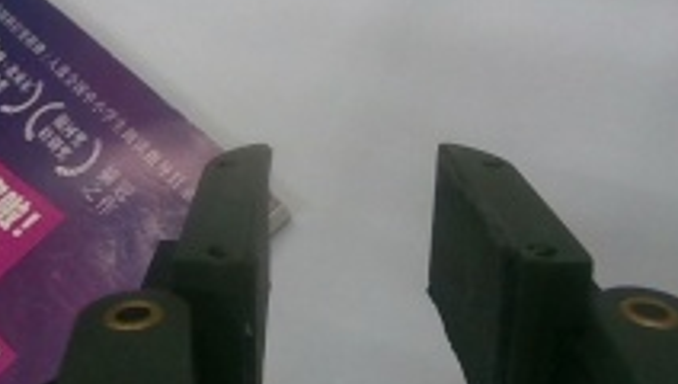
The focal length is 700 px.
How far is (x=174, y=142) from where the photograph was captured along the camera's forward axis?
0.597 ft

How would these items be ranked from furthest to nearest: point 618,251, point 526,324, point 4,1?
point 4,1 > point 618,251 > point 526,324

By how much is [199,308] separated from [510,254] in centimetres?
3.4

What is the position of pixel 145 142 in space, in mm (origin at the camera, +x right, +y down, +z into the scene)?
(-52, -13, 183)

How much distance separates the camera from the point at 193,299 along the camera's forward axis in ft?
0.24

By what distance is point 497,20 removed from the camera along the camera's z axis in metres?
0.19

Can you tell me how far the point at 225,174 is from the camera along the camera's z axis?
0.313 ft

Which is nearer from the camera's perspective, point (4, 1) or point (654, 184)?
point (654, 184)

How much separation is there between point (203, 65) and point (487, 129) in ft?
0.28

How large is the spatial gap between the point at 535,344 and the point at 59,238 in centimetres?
13.3

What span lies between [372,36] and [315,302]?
0.08 meters

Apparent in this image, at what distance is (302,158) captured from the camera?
0.590 ft

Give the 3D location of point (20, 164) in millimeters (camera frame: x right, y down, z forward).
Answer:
(-88, -7, 187)

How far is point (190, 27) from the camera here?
214 mm

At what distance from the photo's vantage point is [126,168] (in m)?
0.18

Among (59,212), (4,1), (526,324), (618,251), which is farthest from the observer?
(4,1)

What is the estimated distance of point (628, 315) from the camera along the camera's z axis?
0.07m

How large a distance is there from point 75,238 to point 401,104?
0.296ft

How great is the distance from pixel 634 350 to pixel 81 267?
135 millimetres

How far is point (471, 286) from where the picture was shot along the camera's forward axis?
87mm

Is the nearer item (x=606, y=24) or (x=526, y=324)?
(x=526, y=324)

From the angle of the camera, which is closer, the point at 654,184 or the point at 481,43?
the point at 654,184

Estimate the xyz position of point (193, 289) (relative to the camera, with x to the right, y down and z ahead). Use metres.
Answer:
(-0.016, 0.010, 0.074)
